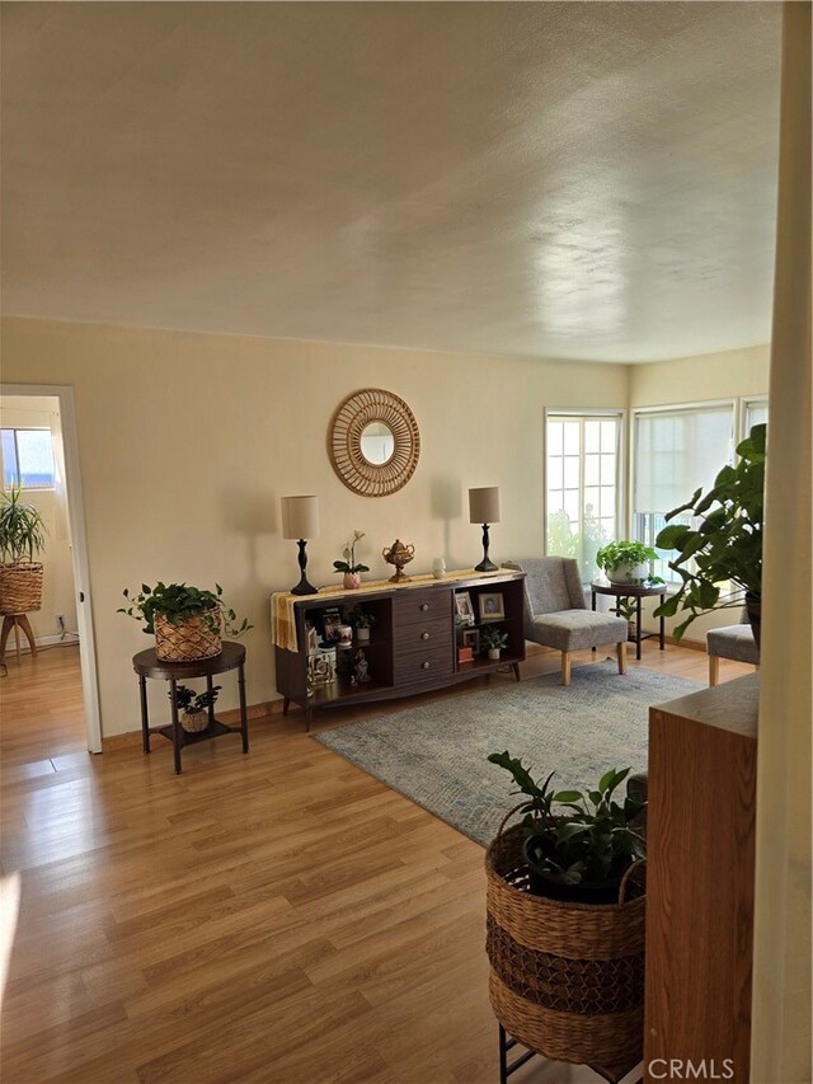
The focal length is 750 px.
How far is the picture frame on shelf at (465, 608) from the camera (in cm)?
550.8
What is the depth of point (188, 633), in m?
4.035
